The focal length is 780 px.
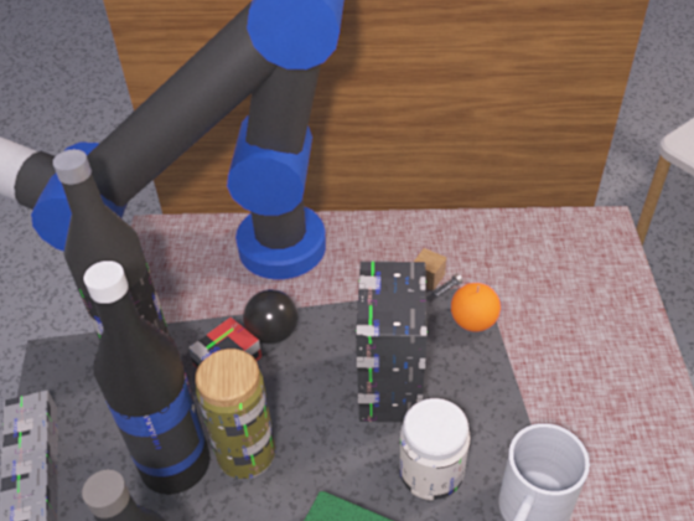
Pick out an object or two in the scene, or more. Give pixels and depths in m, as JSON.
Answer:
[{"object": "box", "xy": [27, 480], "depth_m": 0.806}]

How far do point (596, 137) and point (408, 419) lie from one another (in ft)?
2.137

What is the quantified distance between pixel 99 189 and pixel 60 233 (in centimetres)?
7.4

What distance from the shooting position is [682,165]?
1635mm

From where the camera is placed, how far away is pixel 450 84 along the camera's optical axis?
1141 mm

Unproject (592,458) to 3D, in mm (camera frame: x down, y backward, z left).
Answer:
(216, -839, -269)

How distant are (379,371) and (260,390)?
0.129m

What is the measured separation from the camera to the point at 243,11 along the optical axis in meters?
0.803

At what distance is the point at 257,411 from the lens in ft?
2.499

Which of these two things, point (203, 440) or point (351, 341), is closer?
point (203, 440)

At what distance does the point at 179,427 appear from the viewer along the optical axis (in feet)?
2.487

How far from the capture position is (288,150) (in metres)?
0.910

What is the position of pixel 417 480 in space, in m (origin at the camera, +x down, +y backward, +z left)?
(0.223, -0.788, -0.071)

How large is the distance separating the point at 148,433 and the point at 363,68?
0.619 m

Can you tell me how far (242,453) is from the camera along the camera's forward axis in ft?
2.607

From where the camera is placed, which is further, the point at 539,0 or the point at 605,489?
the point at 539,0

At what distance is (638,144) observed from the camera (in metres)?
2.390
